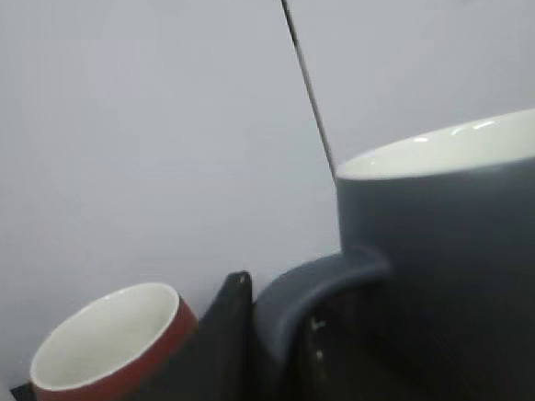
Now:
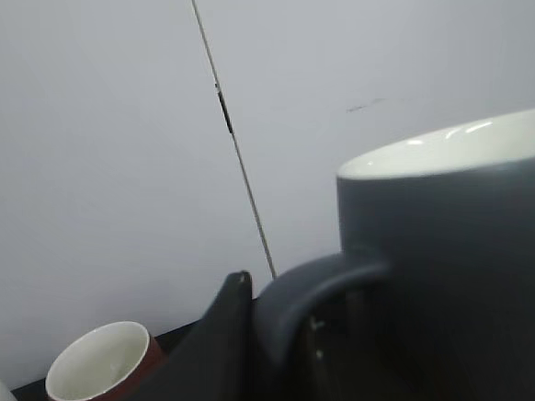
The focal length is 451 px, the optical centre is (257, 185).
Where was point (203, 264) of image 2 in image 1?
[254, 228]
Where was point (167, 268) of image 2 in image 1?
[209, 231]
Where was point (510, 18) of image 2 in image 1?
out of view
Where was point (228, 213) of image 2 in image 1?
[285, 160]
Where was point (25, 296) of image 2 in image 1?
[35, 263]
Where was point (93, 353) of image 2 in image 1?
[105, 327]
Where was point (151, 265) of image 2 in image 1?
[188, 227]
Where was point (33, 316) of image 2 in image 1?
[45, 289]
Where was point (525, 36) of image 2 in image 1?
out of view
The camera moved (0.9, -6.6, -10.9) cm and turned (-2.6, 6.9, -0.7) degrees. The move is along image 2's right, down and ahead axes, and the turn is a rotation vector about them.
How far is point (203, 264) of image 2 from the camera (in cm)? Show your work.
In image 1: (254, 228)
Lens distortion: small
Corrected for the turn = (254, 228) rotated by (2.6, -6.9, 0.7) degrees = (199, 207)
Disparity in y = 207 - 264 = -57 px
Pixels from centre = 207 - 185 = 22 px
Depth = (focal length × move down - pixels from centre × move ahead) / disparity = (451 × (-6.6) - 22 × (-10.9)) / (-57) = (-2976.6 - (-239.8)) / (-57) = -2736.8 / (-57) = 48.0 cm
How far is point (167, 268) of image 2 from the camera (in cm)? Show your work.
In image 1: (209, 231)
Lens distortion: small
Corrected for the turn = (209, 231) rotated by (2.6, -6.9, 0.7) degrees = (153, 210)
Disparity in y = 210 - 268 = -58 px
Pixels from centre = 210 - 185 = 25 px
Depth = (focal length × move down - pixels from centre × move ahead) / disparity = (451 × (-6.6) - 25 × (-10.9)) / (-58) = (-2976.6 - (-272.5)) / (-58) = -2704.1 / (-58) = 46.6 cm
